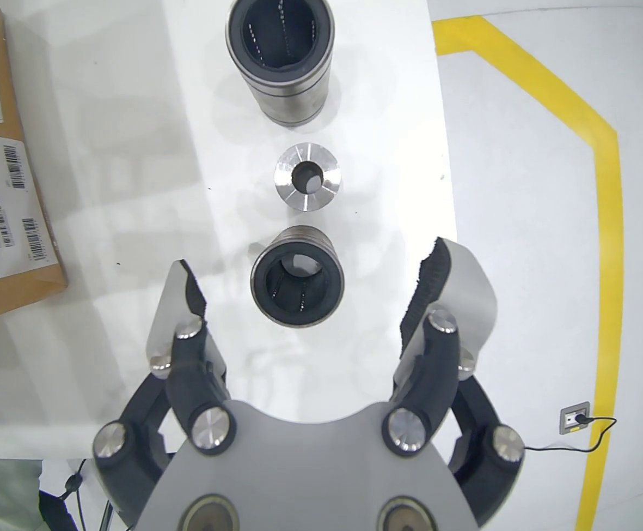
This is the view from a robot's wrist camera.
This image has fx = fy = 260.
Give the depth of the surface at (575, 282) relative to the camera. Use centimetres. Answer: 81.7 cm
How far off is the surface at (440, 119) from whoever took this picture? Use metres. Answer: 0.180 m
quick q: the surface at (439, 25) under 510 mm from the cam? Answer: nope
